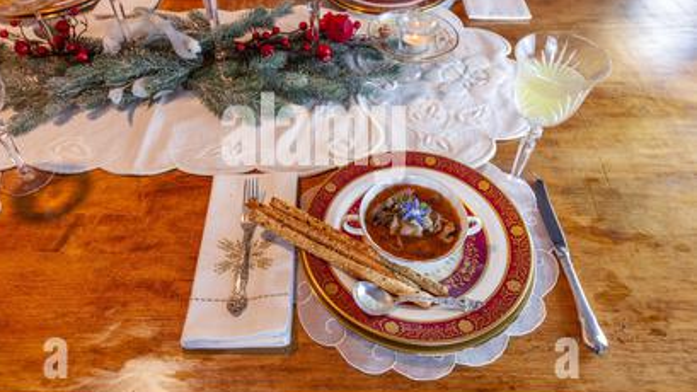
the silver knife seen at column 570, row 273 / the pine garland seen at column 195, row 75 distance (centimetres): 62.7
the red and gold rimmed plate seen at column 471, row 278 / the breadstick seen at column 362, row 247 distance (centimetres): 12.4
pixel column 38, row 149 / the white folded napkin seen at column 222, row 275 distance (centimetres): 37.9
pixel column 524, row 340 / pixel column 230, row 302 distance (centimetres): 31.9
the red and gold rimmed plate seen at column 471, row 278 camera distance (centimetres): 68.7
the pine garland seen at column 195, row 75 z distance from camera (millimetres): 1008
